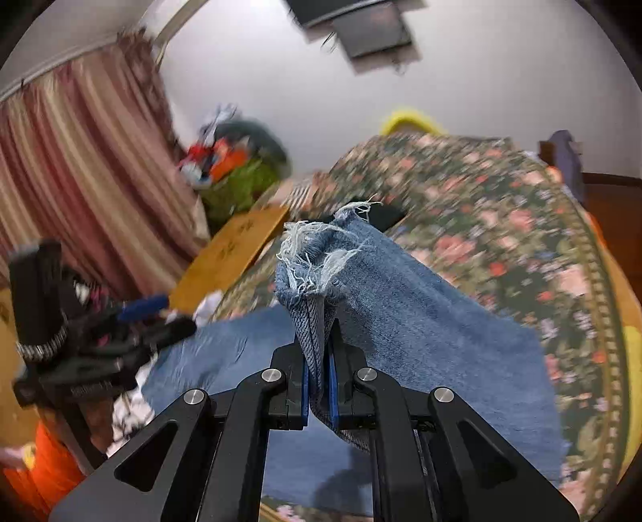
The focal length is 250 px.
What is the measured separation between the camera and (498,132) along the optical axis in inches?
40.14

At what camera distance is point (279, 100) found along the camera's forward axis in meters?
1.437

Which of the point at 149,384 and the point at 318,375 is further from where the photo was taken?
the point at 149,384

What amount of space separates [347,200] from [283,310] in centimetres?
46.4

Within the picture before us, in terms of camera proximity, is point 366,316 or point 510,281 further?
point 510,281

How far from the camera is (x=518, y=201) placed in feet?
1.144

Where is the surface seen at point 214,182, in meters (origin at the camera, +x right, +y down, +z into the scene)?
(-0.690, -0.585, 1.547)

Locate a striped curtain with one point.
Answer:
(80, 169)

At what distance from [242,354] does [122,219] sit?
1.588m

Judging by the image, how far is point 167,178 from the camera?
1.536m

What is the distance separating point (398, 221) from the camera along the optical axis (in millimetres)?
451

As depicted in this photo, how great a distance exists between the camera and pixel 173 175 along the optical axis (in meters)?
1.586

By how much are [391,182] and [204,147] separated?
1688 mm

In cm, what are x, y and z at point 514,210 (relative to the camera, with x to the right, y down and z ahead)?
(37.8, -10.6, 34.5)

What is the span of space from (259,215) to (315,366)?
948 millimetres

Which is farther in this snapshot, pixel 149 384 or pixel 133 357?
pixel 149 384

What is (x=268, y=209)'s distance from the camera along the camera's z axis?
3.261 ft

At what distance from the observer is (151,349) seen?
0.444 feet
